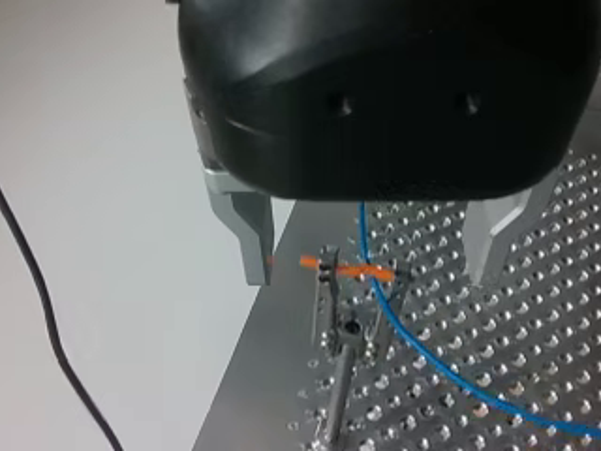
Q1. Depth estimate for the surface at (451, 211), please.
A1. 43.1 centimeters

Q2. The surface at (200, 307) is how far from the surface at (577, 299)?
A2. 25.6 centimeters

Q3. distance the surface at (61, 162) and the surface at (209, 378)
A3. 22.6 centimeters

